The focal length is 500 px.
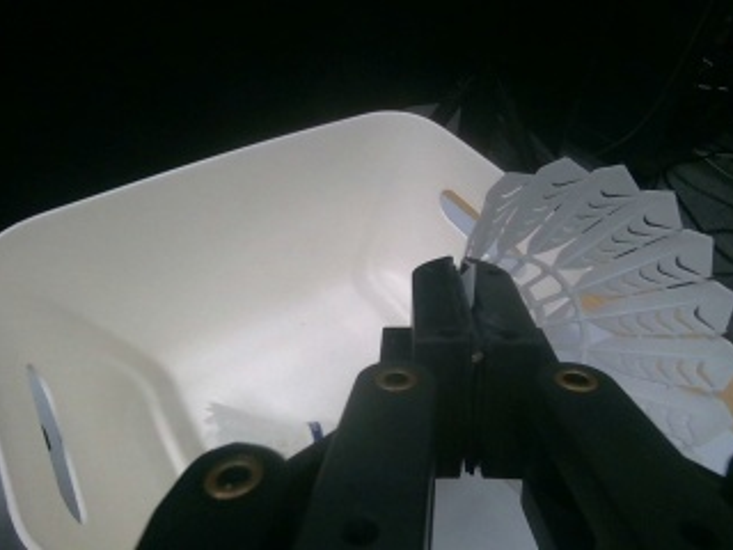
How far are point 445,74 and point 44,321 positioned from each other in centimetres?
140.7

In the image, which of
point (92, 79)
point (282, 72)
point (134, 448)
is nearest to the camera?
point (134, 448)

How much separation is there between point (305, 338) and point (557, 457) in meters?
0.330

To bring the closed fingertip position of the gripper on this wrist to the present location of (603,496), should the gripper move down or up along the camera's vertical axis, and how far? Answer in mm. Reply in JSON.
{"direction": "down", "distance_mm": 18}

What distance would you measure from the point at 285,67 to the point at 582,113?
2.729 feet

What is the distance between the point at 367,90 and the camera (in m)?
1.382

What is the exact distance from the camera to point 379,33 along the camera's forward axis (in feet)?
4.222

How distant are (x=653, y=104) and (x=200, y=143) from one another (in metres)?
1.155

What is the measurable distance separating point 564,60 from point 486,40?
221mm

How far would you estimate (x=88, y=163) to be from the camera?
1128 millimetres

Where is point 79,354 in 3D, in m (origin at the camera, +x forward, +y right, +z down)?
(0.299, -0.164, 0.045)

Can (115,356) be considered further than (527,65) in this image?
No

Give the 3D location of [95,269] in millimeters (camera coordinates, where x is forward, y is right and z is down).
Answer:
(289, -150, -3)

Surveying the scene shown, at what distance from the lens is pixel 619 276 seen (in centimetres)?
15.5

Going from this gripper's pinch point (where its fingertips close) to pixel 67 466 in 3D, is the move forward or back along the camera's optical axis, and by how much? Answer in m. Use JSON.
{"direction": "forward", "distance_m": 0.129}

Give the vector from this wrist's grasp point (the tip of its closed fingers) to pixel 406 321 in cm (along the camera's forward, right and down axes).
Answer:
(27.9, 1.4, 3.0)

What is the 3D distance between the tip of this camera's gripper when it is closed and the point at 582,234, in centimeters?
7.2

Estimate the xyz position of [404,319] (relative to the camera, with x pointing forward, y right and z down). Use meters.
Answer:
(0.392, 0.031, 0.035)

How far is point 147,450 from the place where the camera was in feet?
1.053

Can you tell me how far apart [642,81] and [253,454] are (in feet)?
4.809

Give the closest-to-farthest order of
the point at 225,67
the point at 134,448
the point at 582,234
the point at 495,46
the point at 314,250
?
the point at 582,234 → the point at 134,448 → the point at 314,250 → the point at 225,67 → the point at 495,46

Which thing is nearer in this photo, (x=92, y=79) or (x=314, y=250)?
(x=314, y=250)

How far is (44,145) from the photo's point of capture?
3.487 feet

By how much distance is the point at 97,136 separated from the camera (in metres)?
1.102

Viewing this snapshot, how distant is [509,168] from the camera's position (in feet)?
5.058

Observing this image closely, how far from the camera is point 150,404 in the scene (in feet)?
1.127
